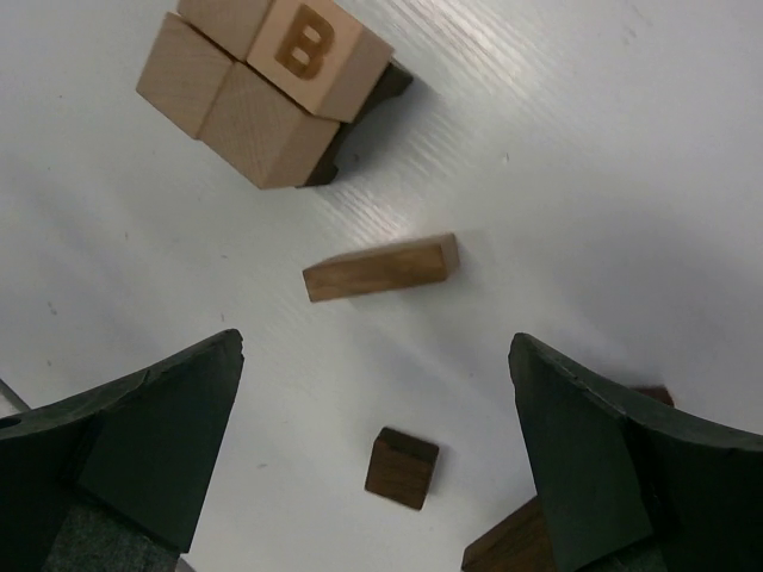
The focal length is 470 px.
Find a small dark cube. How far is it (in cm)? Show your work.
Location: (401, 467)
Endpoints: (390, 498), (411, 436)
Size in pixels = sqrt((411 - 390)^2 + (498 - 436)^2) = 65 px
True size ≈ 3.1 cm
Distance = focal length * true size / size in pixels = 470 * 3.1 / 65 = 22.4 cm
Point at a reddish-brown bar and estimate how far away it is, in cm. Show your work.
Location: (379, 268)
Endpoints: (305, 283), (457, 255)
Size in pixels = sqrt((457 - 305)^2 + (283 - 255)^2) = 155 px
True size ≈ 6.4 cm
Distance = focal length * true size / size in pixels = 470 * 6.4 / 155 = 19.4 cm
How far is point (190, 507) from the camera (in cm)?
11.3
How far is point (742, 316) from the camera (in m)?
0.173
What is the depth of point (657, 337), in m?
0.184
